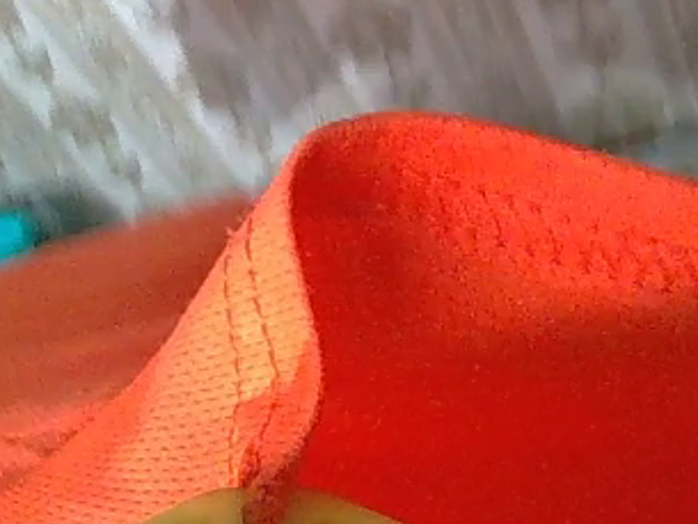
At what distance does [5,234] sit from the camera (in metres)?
0.83

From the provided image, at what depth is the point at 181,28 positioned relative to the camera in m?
0.67

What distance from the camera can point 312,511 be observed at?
0.09 metres

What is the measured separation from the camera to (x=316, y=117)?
72.5 cm

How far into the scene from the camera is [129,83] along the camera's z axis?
72.5cm

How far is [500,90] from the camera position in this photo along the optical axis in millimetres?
680

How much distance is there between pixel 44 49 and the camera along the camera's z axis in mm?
707

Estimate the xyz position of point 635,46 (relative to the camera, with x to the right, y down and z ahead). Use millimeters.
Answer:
(196, -150, 633)

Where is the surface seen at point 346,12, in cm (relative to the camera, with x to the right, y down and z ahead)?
(-0.2, -18.1, 64.2)

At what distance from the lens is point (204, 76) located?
0.71 meters

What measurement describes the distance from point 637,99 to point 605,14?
0.08 meters

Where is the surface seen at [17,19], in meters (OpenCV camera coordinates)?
(-0.268, -0.196, 0.686)

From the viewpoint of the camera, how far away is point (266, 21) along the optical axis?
656 millimetres
